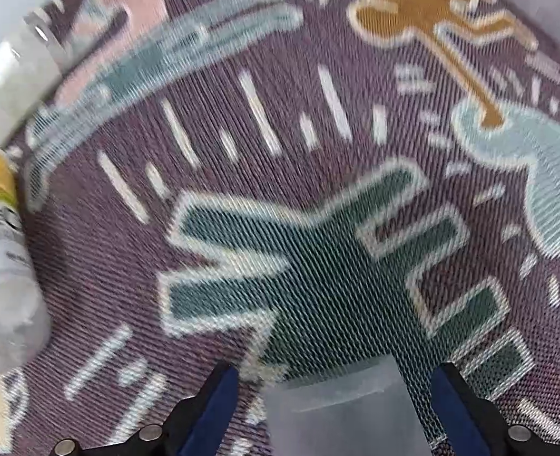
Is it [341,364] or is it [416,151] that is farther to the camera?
[416,151]

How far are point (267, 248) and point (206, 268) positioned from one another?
3.1cm

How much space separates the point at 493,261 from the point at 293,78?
15.3 centimetres

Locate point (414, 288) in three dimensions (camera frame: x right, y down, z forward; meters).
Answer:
(0.064, 0.028, 0.143)

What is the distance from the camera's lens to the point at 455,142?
164mm

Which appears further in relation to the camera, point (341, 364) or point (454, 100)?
point (454, 100)

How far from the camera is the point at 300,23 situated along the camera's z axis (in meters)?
0.194

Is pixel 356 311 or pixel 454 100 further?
pixel 454 100

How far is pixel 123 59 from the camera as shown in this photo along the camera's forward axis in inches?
7.79

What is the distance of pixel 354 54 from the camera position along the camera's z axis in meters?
0.184

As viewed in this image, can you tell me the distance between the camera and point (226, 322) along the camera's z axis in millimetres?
145

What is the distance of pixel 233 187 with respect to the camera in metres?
0.163

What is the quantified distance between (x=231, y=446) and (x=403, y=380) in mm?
90

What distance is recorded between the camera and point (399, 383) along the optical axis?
13.0cm

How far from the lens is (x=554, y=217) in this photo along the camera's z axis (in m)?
0.148

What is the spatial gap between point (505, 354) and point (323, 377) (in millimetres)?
98

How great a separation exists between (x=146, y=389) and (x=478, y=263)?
18.3 centimetres

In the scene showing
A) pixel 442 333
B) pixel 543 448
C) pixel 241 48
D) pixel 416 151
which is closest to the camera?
pixel 543 448

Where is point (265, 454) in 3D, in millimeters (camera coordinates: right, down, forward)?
(-11, 106, 127)

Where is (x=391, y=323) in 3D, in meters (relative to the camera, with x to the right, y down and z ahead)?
(0.052, 0.044, 0.140)

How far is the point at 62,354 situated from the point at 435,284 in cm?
20.9

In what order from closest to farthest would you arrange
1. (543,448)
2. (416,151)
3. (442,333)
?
(543,448)
(442,333)
(416,151)

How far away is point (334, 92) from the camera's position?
17.5cm
